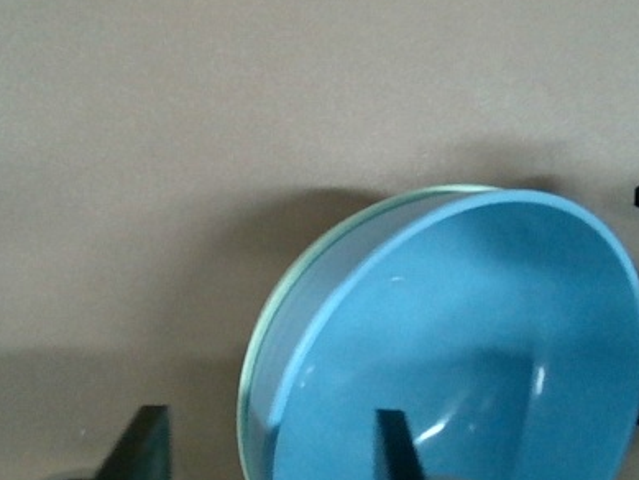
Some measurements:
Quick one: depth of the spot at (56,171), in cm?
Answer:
The camera is 21.1 centimetres from the spot at (56,171).
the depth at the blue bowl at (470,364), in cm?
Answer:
It's roughly 23.8 centimetres from the lens.
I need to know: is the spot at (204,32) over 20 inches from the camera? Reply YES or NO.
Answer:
NO
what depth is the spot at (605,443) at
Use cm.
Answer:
Maybe 21.7 centimetres.
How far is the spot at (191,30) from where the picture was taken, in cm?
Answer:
I'd estimate 21.7 centimetres.
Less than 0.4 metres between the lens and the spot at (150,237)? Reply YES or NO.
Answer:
YES
